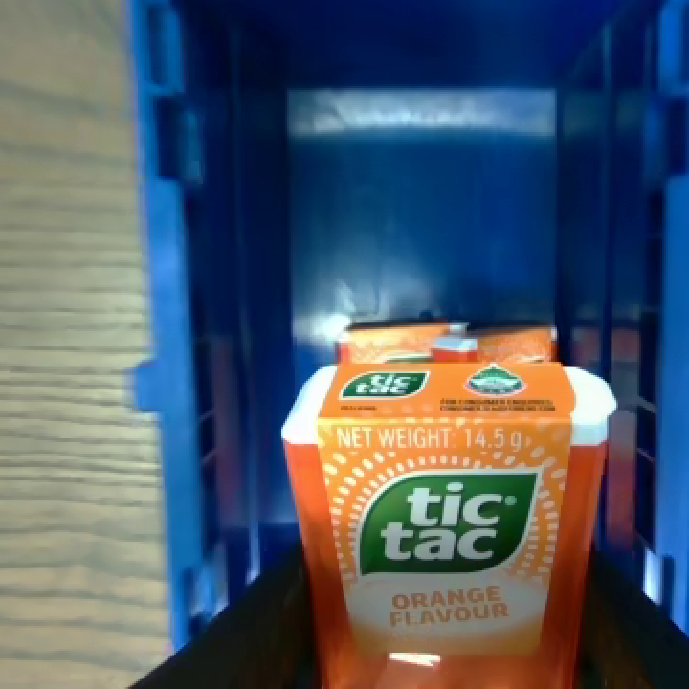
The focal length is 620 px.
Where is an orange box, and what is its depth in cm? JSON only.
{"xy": [444, 452], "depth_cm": 7.2}
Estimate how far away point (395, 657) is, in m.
0.081
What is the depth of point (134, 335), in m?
0.190
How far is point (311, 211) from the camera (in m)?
0.186
